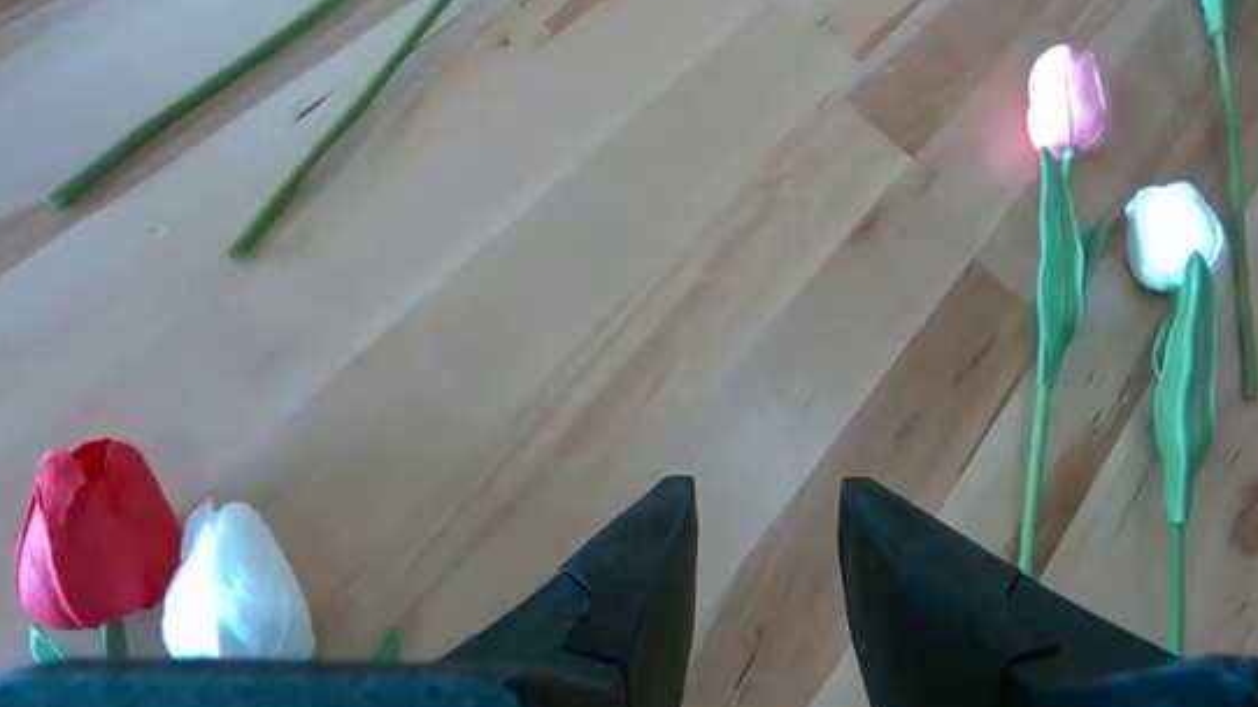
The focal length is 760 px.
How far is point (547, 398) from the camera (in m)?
0.24
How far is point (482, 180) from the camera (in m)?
0.26
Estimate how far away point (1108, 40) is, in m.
0.36
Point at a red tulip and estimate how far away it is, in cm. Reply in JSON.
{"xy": [96, 533], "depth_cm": 17.9}
